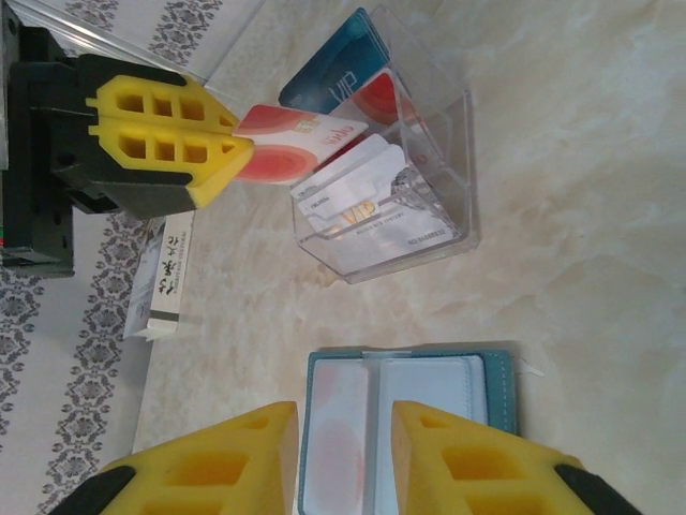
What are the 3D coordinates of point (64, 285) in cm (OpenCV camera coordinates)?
(-46.2, 4.0, 69.3)

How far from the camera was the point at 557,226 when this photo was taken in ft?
0.59

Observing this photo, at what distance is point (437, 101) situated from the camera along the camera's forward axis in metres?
0.23

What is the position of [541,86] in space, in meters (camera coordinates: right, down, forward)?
(0.095, -0.084, 0.200)

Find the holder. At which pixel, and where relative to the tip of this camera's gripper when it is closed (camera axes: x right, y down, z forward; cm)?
[495, 378], offset (6.4, 1.4, 8.5)

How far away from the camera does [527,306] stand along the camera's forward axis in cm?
18.2

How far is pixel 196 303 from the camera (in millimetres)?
556

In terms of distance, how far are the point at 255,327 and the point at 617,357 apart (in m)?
0.31

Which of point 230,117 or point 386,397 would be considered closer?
point 230,117

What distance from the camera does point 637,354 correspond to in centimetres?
14.5

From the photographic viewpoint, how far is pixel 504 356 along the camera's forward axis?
17.8cm

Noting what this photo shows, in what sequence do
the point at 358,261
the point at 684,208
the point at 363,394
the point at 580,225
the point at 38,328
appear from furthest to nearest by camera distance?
the point at 38,328 → the point at 358,261 → the point at 363,394 → the point at 580,225 → the point at 684,208

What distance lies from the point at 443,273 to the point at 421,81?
4.02 inches

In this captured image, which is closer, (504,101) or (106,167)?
(106,167)

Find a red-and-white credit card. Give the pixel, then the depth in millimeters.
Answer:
(295, 145), 202 millimeters

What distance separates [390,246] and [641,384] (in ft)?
0.44

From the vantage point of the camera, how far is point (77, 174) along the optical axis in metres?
0.16

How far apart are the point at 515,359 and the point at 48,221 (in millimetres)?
194

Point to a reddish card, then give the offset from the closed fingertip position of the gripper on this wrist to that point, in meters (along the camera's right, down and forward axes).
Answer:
(334, 452), offset (-0.006, 0.078, 0.158)

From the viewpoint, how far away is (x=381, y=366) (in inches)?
9.25
